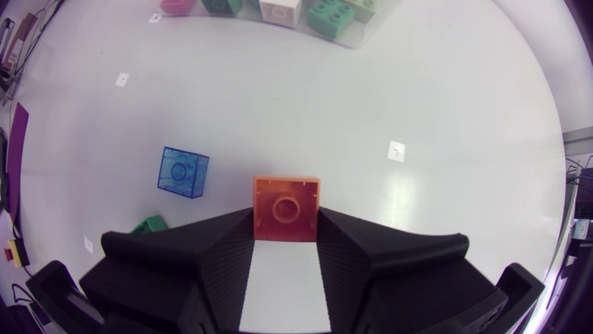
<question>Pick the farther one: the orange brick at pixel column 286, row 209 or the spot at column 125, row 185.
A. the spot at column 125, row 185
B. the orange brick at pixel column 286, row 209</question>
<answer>A</answer>
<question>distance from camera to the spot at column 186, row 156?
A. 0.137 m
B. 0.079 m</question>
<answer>A</answer>
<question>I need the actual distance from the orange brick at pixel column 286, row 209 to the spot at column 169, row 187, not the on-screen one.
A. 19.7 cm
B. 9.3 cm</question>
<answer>B</answer>
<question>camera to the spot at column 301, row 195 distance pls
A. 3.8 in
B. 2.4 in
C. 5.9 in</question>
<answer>A</answer>
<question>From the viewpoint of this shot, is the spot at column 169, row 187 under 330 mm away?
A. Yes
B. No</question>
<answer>A</answer>
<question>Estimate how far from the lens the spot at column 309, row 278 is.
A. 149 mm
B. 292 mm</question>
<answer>A</answer>
